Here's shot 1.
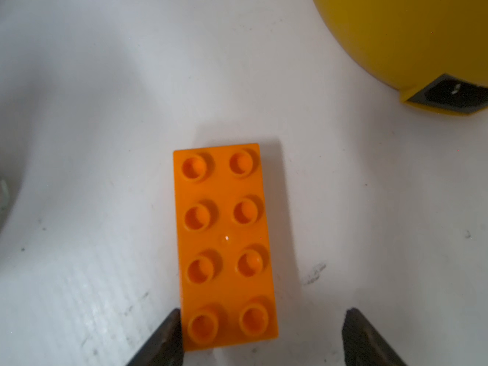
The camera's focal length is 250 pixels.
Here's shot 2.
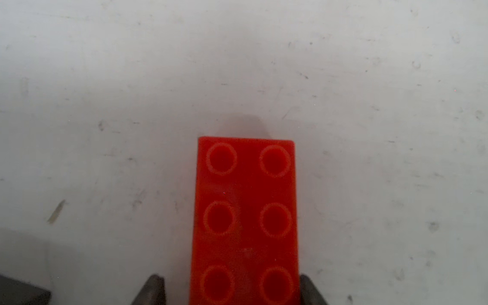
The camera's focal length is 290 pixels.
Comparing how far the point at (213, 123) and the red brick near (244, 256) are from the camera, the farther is the point at (213, 123).
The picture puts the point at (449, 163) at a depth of 4.8 inches.
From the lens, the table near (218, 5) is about 4.8 inches away.
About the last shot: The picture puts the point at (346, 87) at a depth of 4.8 inches.
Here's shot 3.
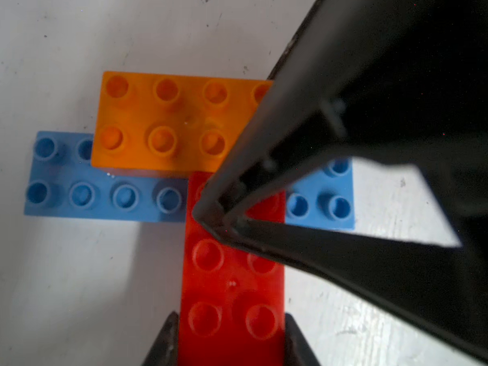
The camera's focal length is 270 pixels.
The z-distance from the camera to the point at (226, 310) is 3.3 inches.
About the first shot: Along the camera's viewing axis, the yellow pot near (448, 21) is 2.8 inches out.
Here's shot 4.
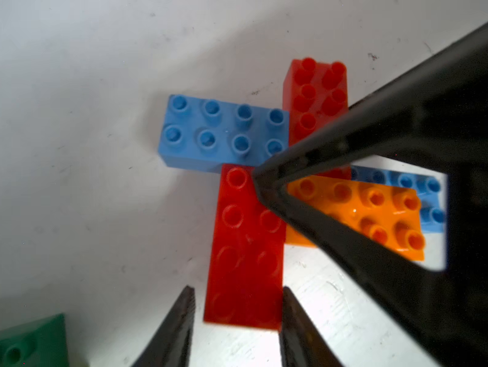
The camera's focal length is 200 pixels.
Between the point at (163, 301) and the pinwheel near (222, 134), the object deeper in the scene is the point at (163, 301).
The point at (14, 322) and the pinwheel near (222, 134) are 6.6 inches apart.
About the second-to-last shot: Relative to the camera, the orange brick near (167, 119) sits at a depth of 3.6 inches.
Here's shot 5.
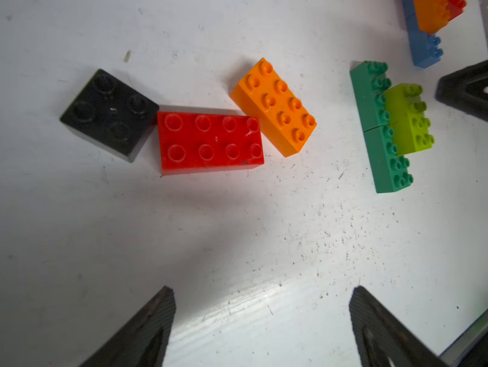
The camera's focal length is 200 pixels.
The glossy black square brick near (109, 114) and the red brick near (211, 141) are 2.0 inches apart.
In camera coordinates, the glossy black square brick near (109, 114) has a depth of 4.3 inches.
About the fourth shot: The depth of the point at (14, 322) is 4.8 inches.
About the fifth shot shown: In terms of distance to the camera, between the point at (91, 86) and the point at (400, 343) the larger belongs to the point at (91, 86).
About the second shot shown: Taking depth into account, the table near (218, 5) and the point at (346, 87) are 2.5 inches apart.
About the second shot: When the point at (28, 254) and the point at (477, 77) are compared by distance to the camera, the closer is the point at (28, 254).
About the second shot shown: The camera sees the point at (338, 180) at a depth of 4.5 inches.
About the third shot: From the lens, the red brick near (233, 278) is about 3.4 inches away.
